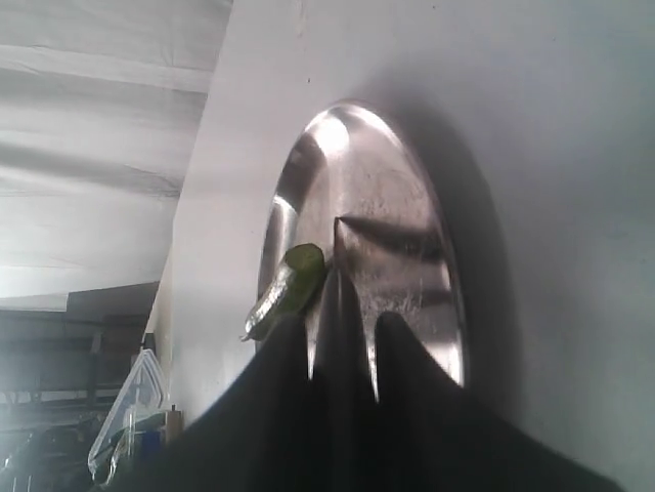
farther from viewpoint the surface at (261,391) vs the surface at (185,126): the surface at (185,126)
